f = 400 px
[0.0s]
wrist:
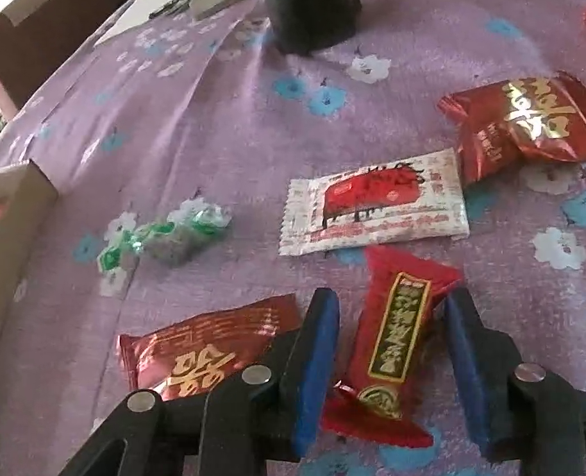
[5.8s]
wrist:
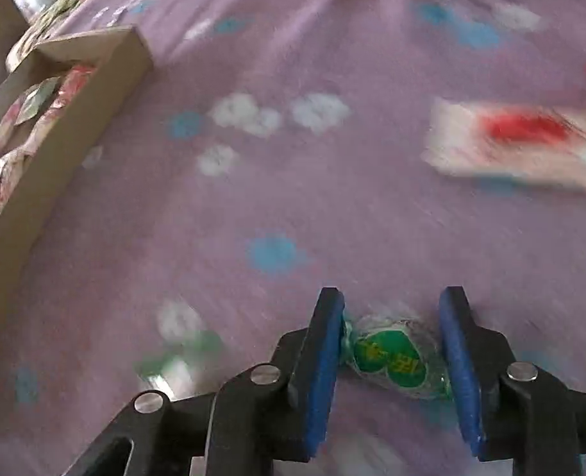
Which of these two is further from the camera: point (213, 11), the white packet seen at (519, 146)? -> point (213, 11)
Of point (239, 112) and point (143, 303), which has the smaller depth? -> point (143, 303)
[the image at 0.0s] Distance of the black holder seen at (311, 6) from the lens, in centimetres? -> 22
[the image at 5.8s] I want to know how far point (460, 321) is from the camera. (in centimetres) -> 10
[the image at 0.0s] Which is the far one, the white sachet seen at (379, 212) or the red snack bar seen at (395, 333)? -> white sachet
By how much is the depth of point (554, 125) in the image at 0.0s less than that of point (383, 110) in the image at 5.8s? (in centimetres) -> 5
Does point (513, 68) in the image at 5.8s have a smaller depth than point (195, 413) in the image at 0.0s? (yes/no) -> no
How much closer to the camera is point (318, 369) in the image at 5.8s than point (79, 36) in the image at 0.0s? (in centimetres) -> 118
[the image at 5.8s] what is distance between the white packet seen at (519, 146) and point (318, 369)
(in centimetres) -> 11
